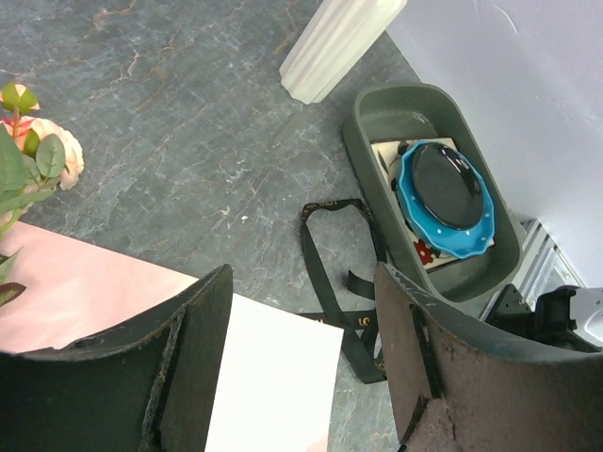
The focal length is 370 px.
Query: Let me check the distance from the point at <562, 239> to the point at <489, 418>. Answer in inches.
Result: ~35 in
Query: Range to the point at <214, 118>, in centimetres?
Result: ~48 cm
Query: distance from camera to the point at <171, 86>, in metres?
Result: ~0.46 m
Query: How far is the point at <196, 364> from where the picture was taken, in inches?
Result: ~4 in
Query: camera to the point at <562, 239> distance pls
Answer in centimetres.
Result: ~77 cm
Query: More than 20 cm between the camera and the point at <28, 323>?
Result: yes
